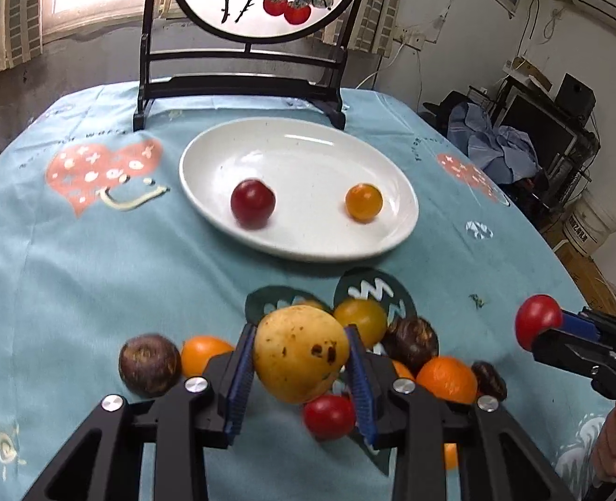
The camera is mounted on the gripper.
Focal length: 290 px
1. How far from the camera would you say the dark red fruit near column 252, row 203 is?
22.8 centimeters
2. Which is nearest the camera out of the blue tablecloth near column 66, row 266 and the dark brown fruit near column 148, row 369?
The dark brown fruit
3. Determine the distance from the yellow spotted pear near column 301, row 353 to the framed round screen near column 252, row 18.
49.1 centimeters
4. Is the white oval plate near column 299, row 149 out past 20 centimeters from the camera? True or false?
True
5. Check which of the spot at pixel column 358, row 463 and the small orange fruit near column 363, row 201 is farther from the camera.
The small orange fruit near column 363, row 201
